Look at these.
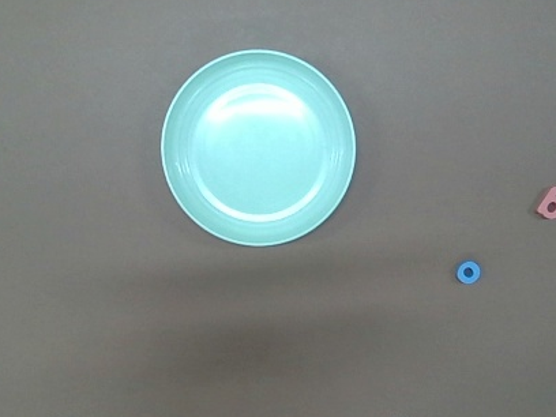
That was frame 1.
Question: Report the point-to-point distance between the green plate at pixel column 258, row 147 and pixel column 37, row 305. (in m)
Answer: approx. 0.300 m

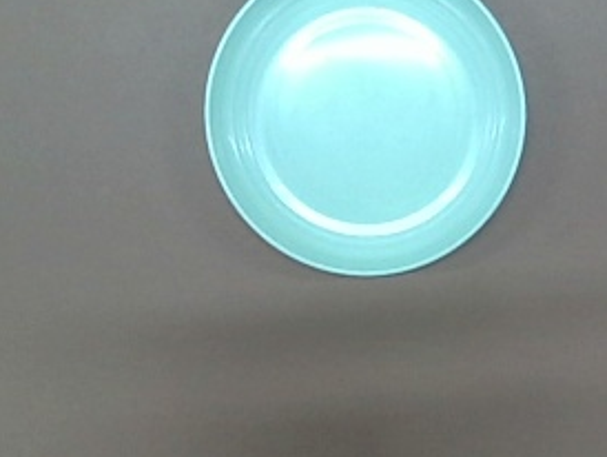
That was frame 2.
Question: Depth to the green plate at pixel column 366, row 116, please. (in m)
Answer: approx. 0.545 m

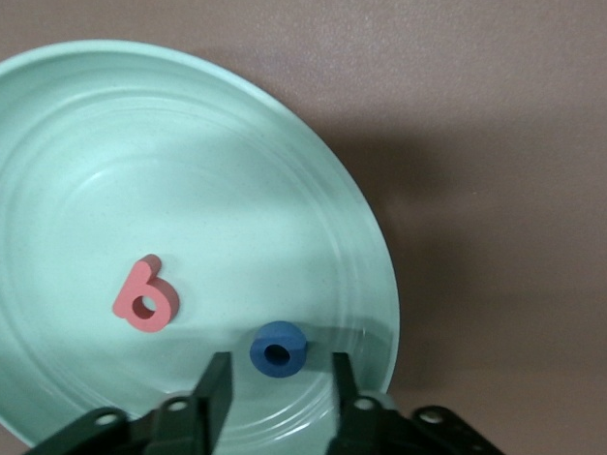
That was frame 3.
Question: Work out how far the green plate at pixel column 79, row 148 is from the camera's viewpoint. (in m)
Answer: approx. 0.143 m

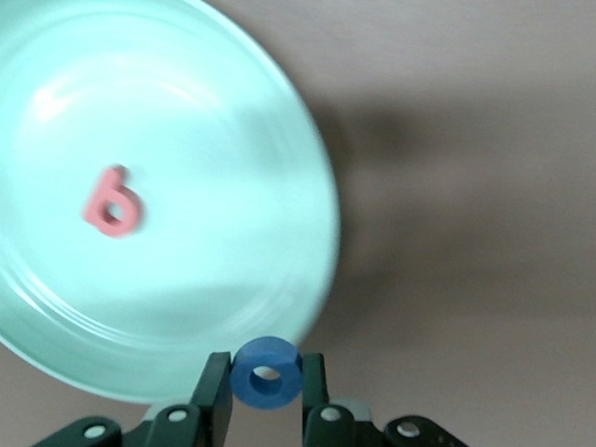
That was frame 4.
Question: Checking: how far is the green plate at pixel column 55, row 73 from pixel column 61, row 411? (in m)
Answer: approx. 0.197 m

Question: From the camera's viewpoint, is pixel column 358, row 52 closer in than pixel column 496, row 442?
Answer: yes

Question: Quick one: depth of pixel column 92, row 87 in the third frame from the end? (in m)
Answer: approx. 0.565 m

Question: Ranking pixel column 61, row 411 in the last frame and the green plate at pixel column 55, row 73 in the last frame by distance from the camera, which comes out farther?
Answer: pixel column 61, row 411 in the last frame

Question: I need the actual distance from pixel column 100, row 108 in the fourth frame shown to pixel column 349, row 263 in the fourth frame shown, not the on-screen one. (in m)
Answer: approx. 0.132 m

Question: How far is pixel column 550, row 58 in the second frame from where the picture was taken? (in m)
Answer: approx. 0.536 m

